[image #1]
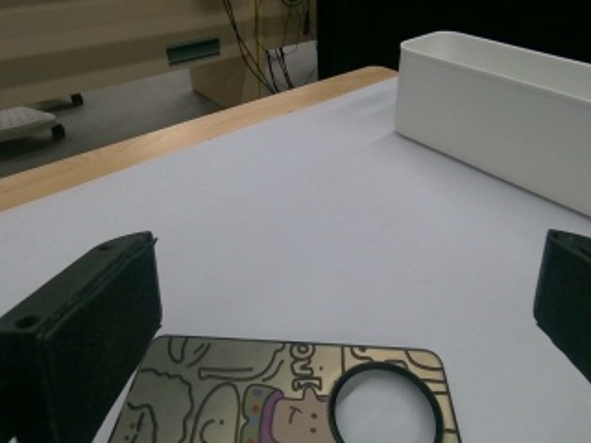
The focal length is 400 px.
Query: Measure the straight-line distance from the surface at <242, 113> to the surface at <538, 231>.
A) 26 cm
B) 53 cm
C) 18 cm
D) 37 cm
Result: D) 37 cm
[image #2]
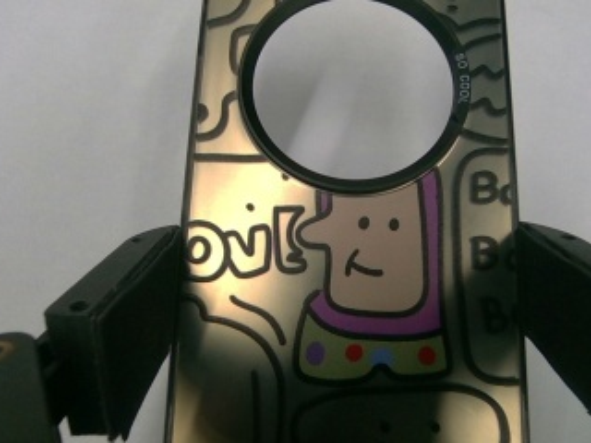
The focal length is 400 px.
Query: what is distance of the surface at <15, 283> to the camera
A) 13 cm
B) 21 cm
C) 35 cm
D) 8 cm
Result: A) 13 cm
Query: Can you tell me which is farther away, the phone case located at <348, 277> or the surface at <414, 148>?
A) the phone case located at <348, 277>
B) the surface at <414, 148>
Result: B) the surface at <414, 148>
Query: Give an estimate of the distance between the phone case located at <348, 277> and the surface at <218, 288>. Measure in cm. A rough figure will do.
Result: 3 cm
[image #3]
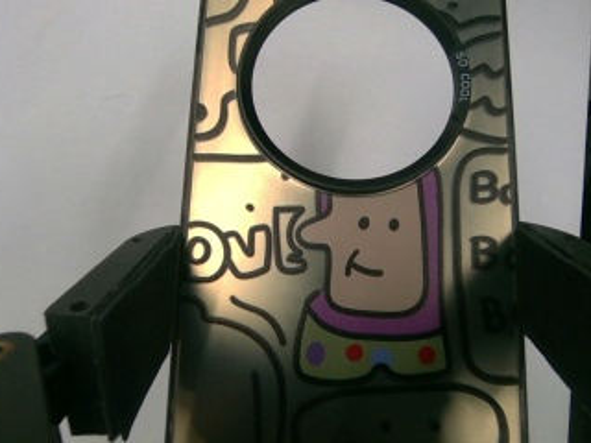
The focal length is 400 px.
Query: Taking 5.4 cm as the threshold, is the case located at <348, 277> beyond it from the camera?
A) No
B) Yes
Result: B) Yes
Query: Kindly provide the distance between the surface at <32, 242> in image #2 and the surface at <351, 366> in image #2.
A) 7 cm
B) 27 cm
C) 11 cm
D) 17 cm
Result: C) 11 cm
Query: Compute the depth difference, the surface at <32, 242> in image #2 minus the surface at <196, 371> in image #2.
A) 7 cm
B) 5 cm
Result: B) 5 cm
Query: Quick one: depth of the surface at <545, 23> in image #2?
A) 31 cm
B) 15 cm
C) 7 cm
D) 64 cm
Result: B) 15 cm
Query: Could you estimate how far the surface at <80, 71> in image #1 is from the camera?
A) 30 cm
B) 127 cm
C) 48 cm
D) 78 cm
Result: B) 127 cm
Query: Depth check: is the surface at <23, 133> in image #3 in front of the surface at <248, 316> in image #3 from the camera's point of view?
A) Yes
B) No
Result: B) No
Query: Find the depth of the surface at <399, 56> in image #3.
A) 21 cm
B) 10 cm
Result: A) 21 cm
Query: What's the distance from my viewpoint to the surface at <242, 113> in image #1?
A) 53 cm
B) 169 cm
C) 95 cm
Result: A) 53 cm
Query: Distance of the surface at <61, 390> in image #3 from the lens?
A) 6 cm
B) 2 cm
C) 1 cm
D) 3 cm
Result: A) 6 cm
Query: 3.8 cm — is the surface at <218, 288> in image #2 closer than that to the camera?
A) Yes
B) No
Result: B) No
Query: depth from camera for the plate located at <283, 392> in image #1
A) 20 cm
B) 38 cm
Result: A) 20 cm
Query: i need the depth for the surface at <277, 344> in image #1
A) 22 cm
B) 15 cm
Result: A) 22 cm
